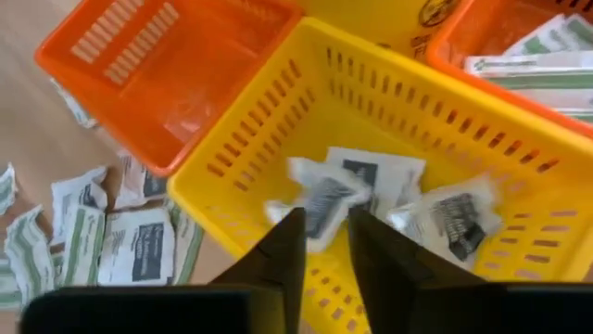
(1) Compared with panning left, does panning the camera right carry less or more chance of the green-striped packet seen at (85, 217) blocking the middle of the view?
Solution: less
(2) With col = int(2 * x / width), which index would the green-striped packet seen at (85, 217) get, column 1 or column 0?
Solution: column 0
